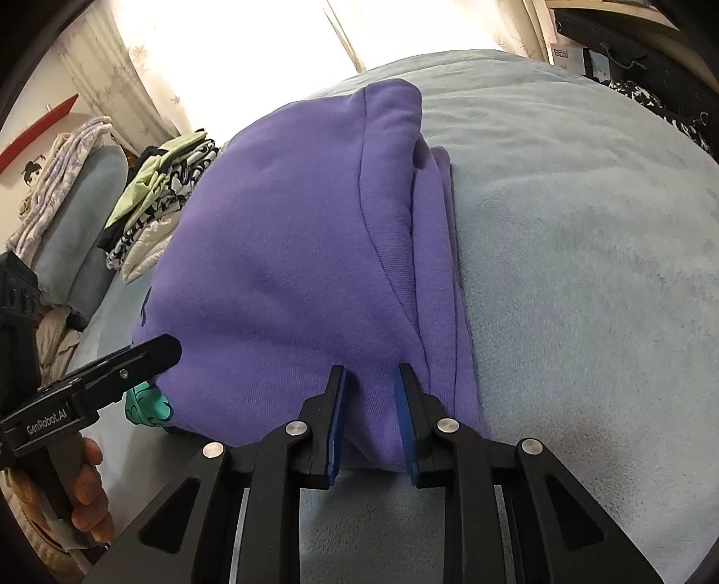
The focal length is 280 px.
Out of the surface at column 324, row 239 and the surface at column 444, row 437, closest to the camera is the surface at column 444, row 437.
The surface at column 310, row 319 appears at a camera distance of 12 cm.
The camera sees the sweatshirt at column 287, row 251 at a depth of 13 cm.
